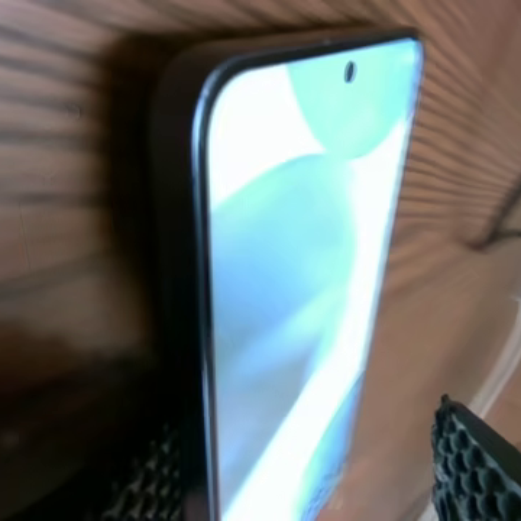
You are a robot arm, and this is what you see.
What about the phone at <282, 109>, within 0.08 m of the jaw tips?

Yes

